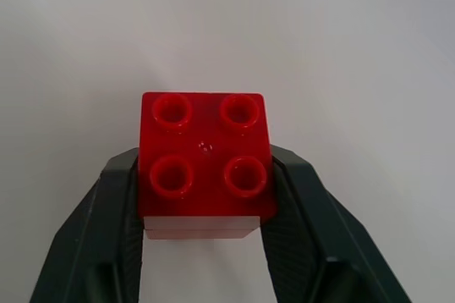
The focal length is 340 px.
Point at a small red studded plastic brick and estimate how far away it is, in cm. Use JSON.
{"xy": [204, 164], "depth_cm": 7.8}
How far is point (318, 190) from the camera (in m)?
0.07
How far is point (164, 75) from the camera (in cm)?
13.9
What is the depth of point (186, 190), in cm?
7.3
